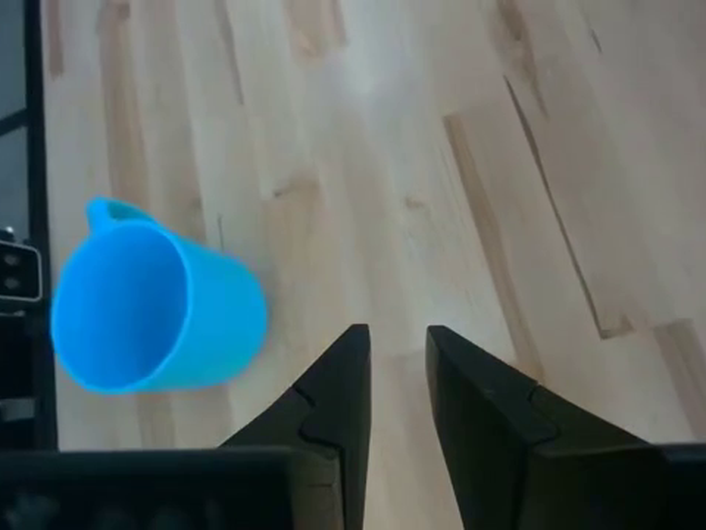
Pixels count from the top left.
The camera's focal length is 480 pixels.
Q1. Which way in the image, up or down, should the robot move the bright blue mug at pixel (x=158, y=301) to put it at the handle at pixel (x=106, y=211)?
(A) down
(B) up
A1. (B)

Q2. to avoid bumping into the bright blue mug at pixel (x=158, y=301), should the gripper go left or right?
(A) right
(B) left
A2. (A)

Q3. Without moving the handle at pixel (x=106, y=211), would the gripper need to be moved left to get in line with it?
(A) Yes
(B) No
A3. (A)

